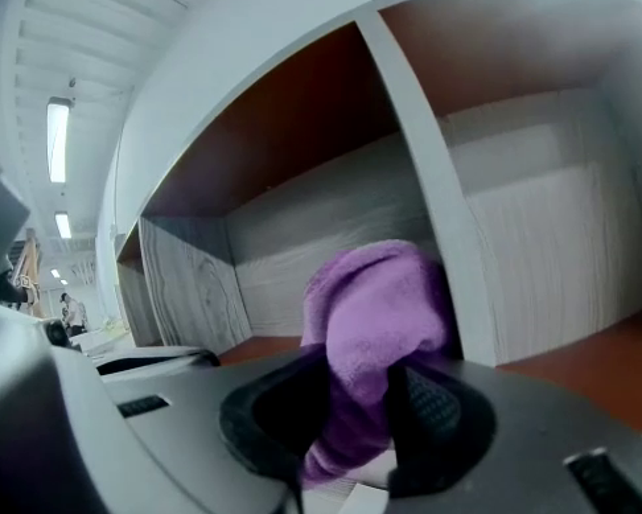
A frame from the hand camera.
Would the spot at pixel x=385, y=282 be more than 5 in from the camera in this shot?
Nope
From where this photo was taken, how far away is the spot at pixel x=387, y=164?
Roughly 18.7 cm.
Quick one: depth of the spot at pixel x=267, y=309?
Somewhere near 30.2 cm.
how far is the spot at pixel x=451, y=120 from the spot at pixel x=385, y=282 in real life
Somewhere around 18.6 cm.
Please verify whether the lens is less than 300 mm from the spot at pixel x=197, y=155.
Yep
